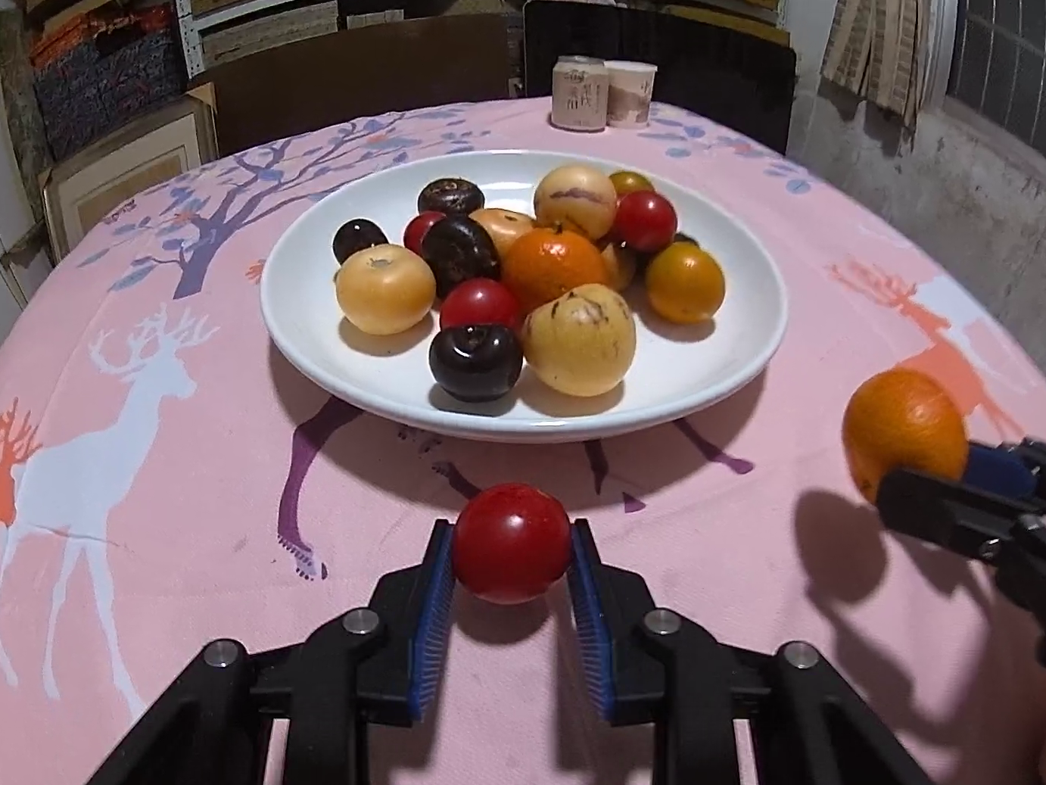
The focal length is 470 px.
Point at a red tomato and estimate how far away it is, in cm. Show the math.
Position in the image: (514, 531)
Endpoints: (452, 543), (570, 543)
Span in the image = 570 - 452 = 118 px
Physical span: about 2.8 cm
Depth = focal length * physical span / span in the image = 470 * 2.8 / 118 = 11.2 cm
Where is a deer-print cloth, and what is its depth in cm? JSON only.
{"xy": [147, 490], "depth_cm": 15.2}
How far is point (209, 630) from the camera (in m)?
0.119
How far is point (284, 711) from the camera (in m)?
0.061
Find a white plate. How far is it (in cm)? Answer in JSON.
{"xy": [686, 367], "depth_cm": 18.8}
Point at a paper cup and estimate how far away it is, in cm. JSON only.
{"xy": [631, 79], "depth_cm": 42.4}
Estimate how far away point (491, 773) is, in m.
0.099
